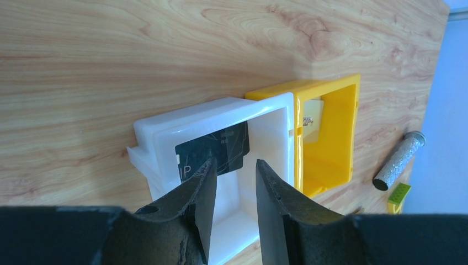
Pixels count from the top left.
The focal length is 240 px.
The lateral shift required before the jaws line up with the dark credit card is 12 millimeters to the left.
